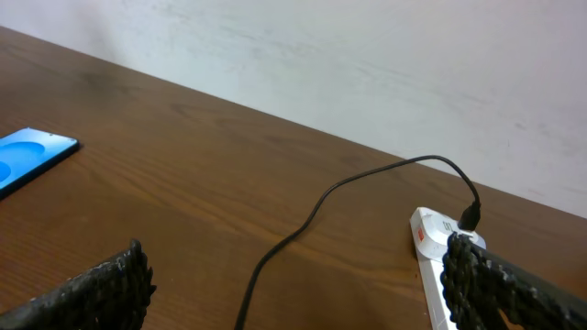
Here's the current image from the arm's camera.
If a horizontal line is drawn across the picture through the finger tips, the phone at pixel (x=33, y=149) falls above it.
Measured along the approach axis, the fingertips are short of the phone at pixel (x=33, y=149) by 25.0 centimeters.
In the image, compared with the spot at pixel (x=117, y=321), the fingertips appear higher.
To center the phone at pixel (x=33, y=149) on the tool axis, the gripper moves 30.6 centimeters left and 5.9 centimeters down.
